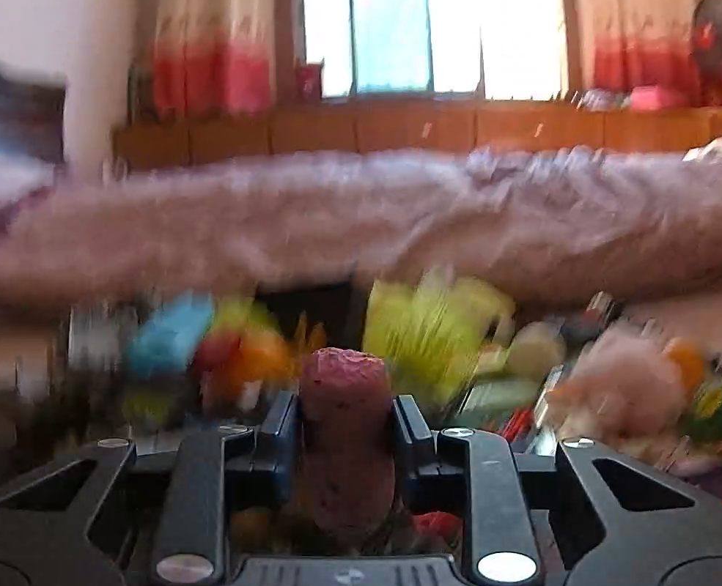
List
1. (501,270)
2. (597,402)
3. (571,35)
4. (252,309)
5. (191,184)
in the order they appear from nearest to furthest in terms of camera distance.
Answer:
1. (597,402)
2. (252,309)
3. (501,270)
4. (191,184)
5. (571,35)

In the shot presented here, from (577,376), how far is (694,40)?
283.3 cm

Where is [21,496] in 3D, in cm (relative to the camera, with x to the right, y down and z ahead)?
(-5.2, 3.2, 6.9)

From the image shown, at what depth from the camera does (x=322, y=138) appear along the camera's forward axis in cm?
241.1

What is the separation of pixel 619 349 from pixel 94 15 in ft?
8.914

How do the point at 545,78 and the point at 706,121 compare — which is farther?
the point at 545,78

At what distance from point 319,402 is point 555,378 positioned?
253mm

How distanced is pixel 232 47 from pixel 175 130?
51.7 cm

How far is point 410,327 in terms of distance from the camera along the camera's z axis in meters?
0.307

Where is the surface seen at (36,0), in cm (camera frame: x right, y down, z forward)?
(-131.2, -118.2, 168.9)

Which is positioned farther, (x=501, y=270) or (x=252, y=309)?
(x=501, y=270)

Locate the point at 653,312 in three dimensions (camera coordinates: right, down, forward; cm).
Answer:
(29.6, 2.1, 49.7)

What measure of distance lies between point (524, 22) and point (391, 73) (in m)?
0.820

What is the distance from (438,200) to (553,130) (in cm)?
202.1

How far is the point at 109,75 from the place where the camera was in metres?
2.384

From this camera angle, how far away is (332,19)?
2748 mm

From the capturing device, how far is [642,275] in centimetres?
52.0

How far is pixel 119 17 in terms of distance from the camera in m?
2.393

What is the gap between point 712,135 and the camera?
1.954 metres

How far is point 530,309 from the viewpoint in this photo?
1.692 feet

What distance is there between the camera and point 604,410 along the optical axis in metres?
0.296

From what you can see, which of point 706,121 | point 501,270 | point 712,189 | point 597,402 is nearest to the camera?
point 597,402

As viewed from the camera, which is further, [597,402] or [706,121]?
[706,121]
